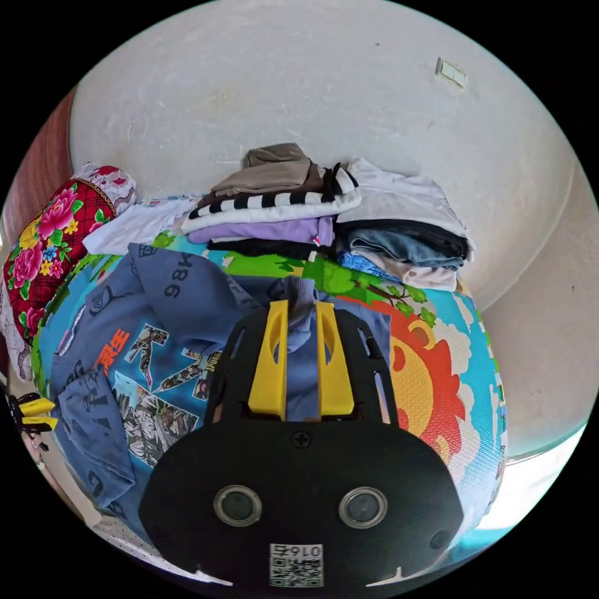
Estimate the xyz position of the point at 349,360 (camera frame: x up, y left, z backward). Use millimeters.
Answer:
(-26, -22, -76)

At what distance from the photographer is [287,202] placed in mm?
297

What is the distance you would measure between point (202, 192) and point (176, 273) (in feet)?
1.624

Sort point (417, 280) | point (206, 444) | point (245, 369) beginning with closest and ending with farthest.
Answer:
point (206, 444), point (245, 369), point (417, 280)

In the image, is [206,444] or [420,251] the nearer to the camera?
[206,444]

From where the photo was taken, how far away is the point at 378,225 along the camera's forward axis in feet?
0.917

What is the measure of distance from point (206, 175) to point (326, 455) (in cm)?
75.1

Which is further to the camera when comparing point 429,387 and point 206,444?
point 429,387

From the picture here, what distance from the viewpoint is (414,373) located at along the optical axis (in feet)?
0.743

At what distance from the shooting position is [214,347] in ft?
0.694

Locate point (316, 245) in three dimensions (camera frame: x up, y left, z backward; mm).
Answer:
(119, -29, -343)

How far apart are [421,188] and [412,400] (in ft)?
1.587

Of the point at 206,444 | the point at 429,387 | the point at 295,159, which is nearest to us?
the point at 206,444

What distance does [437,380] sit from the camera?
8.59 inches

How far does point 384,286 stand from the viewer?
1.142ft

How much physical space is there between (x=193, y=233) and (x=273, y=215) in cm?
20.1

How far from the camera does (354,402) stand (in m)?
0.060

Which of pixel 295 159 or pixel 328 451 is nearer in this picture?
pixel 328 451

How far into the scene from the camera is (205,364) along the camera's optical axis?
0.667 feet

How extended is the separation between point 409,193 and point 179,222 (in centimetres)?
63.8

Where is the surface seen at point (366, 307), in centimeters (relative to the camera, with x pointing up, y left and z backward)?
(-0.5, -11.7, -30.3)

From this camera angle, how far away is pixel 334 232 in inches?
12.77

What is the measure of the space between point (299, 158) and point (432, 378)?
597 mm
